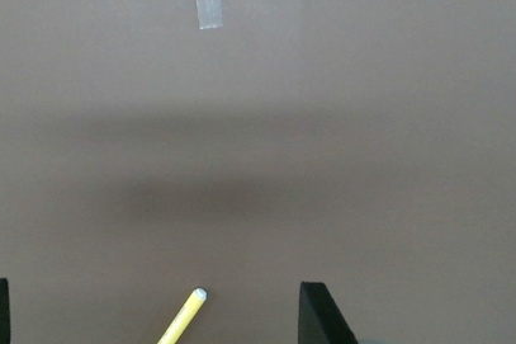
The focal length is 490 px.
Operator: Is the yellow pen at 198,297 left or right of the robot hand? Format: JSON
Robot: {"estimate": "right"}
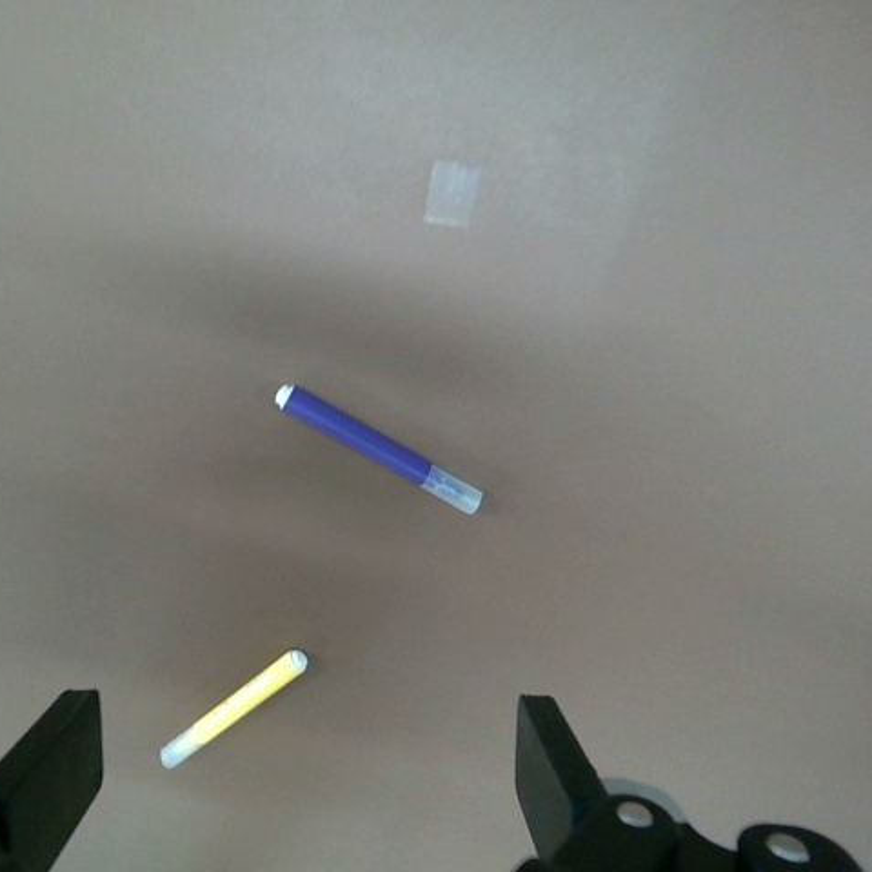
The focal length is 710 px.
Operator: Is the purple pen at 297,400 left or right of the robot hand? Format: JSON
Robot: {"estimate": "left"}
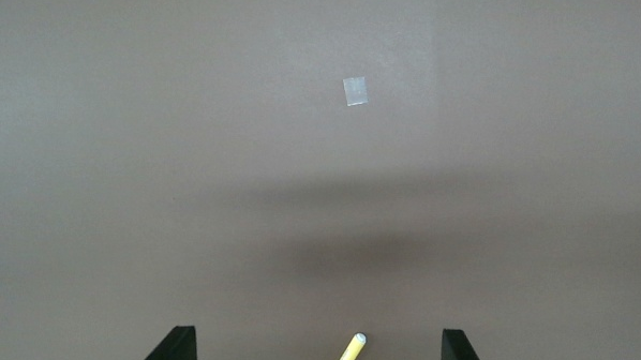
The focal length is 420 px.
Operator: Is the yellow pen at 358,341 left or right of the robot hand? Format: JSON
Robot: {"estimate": "right"}
